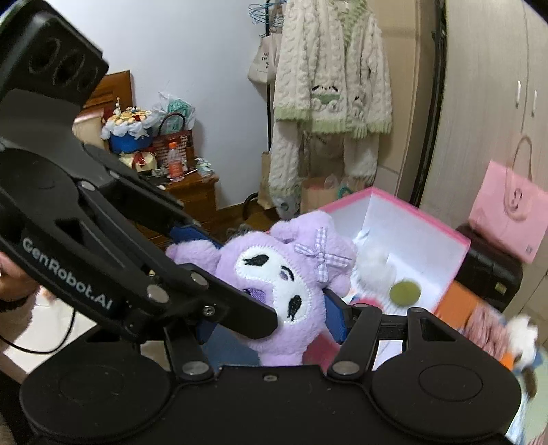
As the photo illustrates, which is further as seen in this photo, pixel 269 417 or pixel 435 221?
pixel 435 221

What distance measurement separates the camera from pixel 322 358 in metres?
0.20

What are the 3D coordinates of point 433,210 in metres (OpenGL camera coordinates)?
(0.721, 0.118, -0.950)

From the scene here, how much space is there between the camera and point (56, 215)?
55 millimetres

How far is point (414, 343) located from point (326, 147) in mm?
1456

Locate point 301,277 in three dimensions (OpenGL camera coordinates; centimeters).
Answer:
(1.8, -2.2, -13.9)

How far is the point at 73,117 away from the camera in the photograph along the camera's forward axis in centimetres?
10.7

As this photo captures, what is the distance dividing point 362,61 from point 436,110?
0.37m

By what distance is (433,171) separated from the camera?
891mm

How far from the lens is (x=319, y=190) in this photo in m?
1.14

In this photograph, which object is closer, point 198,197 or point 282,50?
point 282,50

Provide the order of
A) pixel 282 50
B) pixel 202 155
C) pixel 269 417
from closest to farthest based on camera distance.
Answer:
pixel 269 417 → pixel 282 50 → pixel 202 155

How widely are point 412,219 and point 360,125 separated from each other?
2.533 feet

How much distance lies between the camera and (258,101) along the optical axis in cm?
139.2

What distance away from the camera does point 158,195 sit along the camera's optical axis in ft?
0.49

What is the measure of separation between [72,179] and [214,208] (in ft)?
3.74

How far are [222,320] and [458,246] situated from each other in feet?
1.25

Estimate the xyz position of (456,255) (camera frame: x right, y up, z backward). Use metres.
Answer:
(0.296, -0.029, -0.324)

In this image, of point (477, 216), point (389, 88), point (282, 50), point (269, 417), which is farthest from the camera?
point (389, 88)

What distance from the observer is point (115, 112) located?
922 mm

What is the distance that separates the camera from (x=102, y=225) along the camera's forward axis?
0.08m

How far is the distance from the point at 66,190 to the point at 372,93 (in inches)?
46.08

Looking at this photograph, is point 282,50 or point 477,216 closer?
point 477,216
